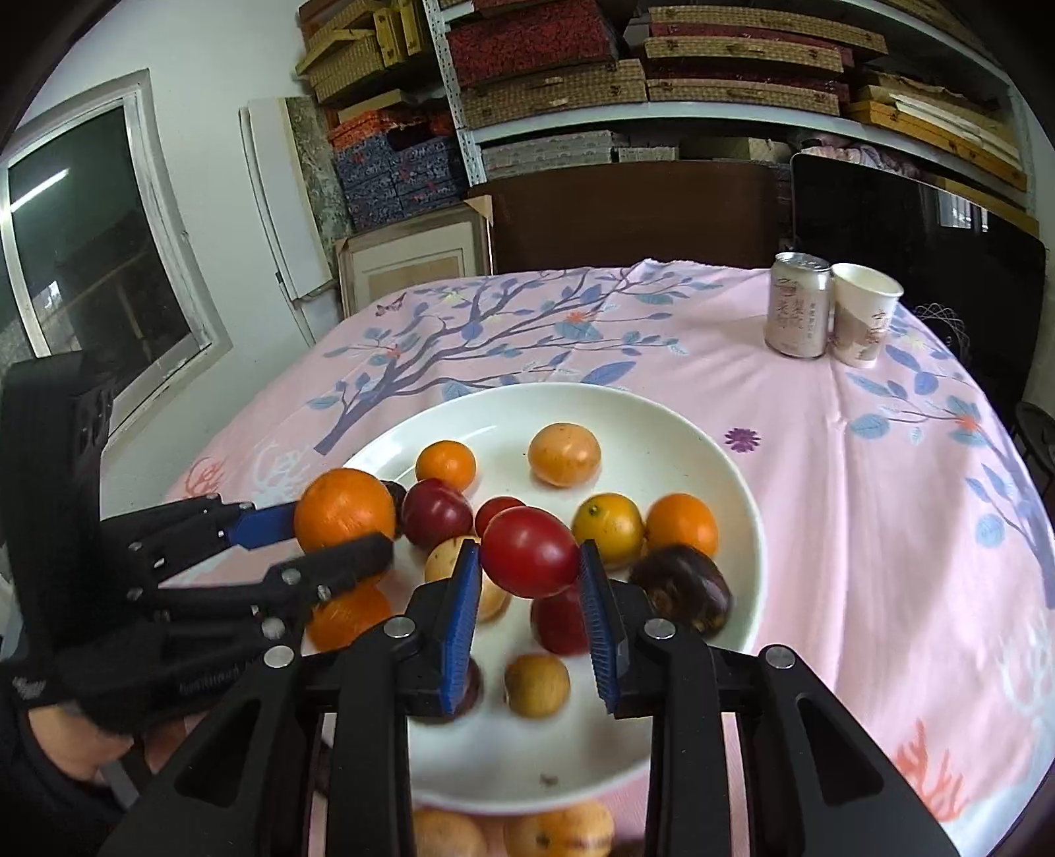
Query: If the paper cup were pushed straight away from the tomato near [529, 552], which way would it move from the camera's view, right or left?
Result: Right
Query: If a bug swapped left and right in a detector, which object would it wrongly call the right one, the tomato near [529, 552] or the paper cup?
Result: The tomato
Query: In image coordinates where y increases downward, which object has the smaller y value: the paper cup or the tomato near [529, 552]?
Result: The paper cup
